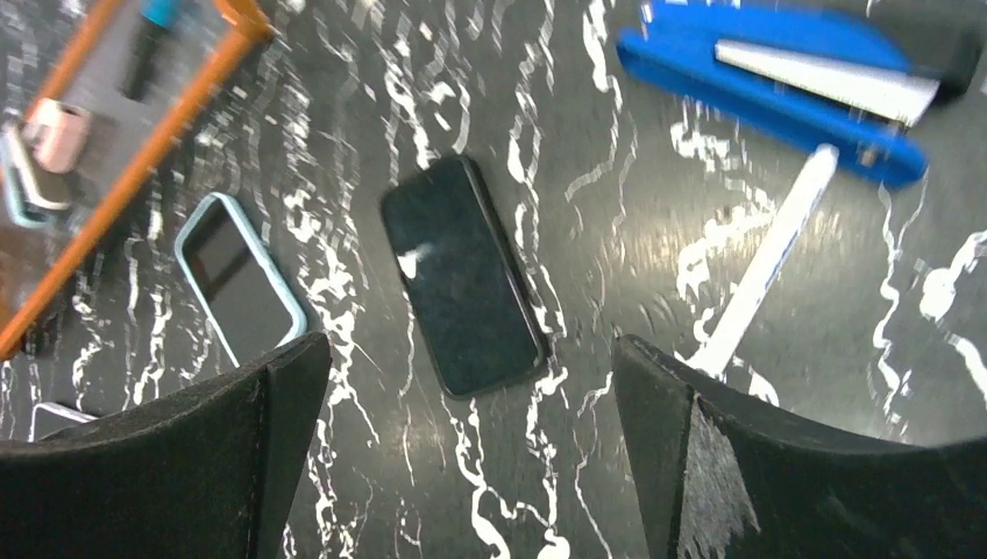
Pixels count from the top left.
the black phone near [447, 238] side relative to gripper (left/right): left
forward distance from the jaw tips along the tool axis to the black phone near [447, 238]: 0.152 meters
